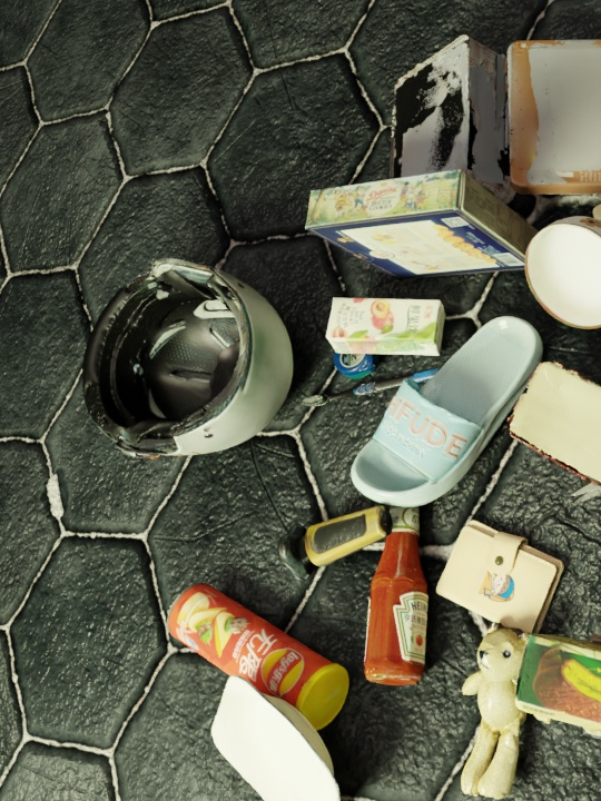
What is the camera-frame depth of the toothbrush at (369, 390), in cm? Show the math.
Edge pixels: (301, 403), (434, 375)
Physical size across the view ≈ 15.2 cm
Size in the image = √((434 - 301)² + (403 - 375)²) = 136 px
Focal length ≈ 1020 px
Depth = focal length × physical size / size in the image = 1020 × 15.2 / 136 = 114.0 cm
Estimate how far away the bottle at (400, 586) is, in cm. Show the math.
Edge pixels: (407, 508), (392, 686)
Physical size across the view ≈ 18.1 cm
Size in the image = √((407 - 392)² + (686 - 508)²) = 179 px
Depth = focal length × physical size / size in the image = 1020 × 18.1 / 179 = 103.1 cm
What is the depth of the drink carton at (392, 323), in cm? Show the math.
Edge pixels: (327, 325), (443, 328)
Physical size across the view ≈ 12.6 cm
Size in the image = √((443 - 327)² + (328 - 325)²) = 116 px
Depth = focal length × physical size / size in the image = 1020 × 12.6 / 116 = 110.8 cm
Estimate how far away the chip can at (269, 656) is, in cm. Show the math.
Edge pixels: (174, 602), (343, 705)
Physical size across the view ≈ 21.1 cm
Size in the image = √((343 - 174)² + (705 - 602)²) = 198 px
Depth = focal length × physical size / size in the image = 1020 × 21.1 / 198 = 108.7 cm
